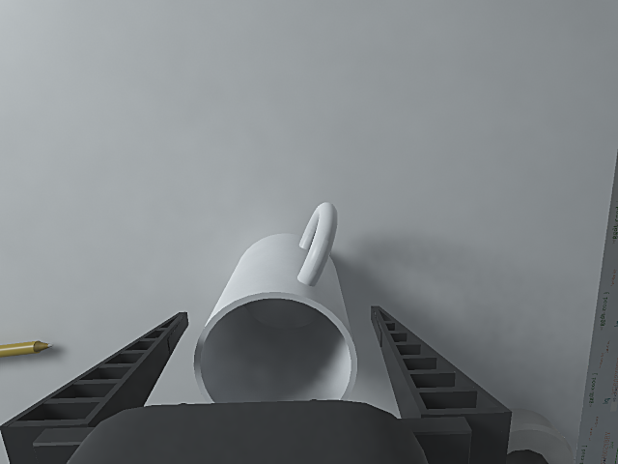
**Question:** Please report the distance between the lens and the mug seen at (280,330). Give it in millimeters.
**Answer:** Around 280 millimeters.

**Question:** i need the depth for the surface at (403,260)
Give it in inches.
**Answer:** Looks like 10.8 inches.

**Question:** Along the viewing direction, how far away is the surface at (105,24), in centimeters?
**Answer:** It's roughly 23.4 centimeters from the lens.

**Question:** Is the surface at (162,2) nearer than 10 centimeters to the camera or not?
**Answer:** nope

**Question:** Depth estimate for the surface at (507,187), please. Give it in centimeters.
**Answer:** The depth is 26.2 centimeters.

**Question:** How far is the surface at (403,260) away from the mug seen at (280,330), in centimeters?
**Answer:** Straight line: 10.6 centimeters.

